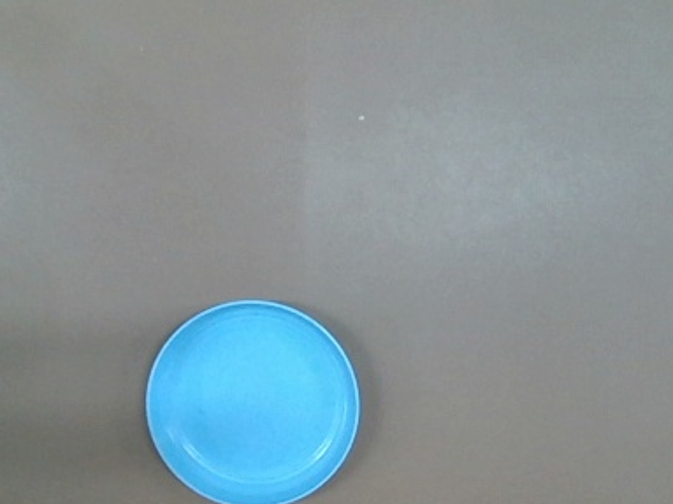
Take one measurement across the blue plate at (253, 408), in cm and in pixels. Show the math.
True size ≈ 20.1 cm
Edge pixels: (146, 404), (359, 404)
Size in the image = 359 - 146 = 213 px
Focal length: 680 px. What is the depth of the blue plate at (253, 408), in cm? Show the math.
Distance from the camera = focal length × true size / size in the image = 680 × 20.1 / 213 = 64.2 cm
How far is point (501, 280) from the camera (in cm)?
64.4
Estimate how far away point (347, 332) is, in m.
0.651
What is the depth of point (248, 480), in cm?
65.7
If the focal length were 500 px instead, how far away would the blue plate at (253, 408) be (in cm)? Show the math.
Distance from the camera = focal length × true size / size in the image = 500 × 20.1 / 213 = 47.2 cm
